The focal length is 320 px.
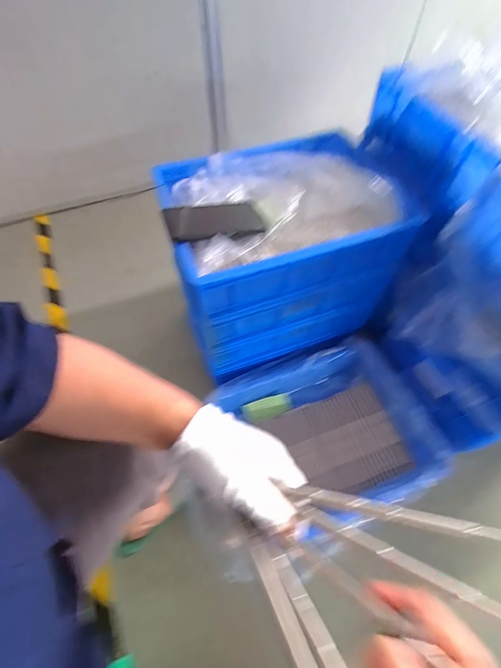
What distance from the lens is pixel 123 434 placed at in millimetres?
293

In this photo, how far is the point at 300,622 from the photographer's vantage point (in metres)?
0.193

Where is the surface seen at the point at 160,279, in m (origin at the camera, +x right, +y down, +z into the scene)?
(-0.281, -0.170, 0.991)

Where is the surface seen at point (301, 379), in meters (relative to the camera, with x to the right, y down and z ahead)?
(0.117, 0.104, 0.725)

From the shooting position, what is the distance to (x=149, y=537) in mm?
623

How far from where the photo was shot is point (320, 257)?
0.502m

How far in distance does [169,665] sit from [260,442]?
0.562 metres

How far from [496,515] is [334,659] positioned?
0.695 m

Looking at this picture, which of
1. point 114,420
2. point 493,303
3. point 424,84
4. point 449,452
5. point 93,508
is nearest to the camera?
point 114,420

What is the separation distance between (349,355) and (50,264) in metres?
0.980

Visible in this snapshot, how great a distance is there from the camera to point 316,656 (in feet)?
0.586

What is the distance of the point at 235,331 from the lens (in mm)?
592

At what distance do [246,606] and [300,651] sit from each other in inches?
19.60

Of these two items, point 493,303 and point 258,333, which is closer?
point 493,303

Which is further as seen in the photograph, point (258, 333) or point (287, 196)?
point (258, 333)

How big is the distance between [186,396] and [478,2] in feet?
5.832

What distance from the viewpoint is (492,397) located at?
0.539 meters

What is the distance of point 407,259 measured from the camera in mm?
591

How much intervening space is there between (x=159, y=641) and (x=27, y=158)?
1.060 metres

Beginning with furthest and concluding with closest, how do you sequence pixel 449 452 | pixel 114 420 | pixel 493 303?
pixel 449 452
pixel 493 303
pixel 114 420

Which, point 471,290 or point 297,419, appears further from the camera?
point 297,419

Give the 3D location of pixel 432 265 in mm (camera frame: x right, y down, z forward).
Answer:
(338, -127, 587)

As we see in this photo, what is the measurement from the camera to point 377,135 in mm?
618
